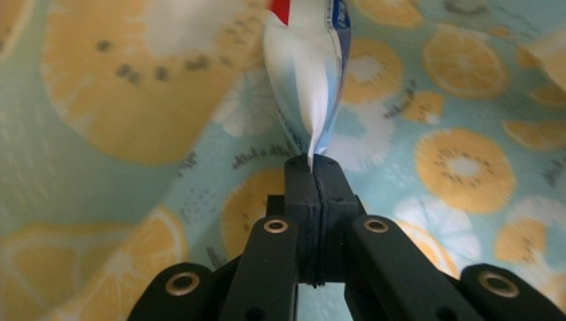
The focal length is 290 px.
the spot at [235, 71] z-depth ... 6.2 in
the spot at [541, 260] z distance from camera ... 5.0 in
closer: the spot at [430, 141] or the spot at [159, 286] ... The spot at [159, 286]
camera proximity the spot at [110, 284] vs the spot at [103, 30] ... The spot at [110, 284]
Distance (the spot at [159, 286], the spot at [541, 260]) ... 6.2 in
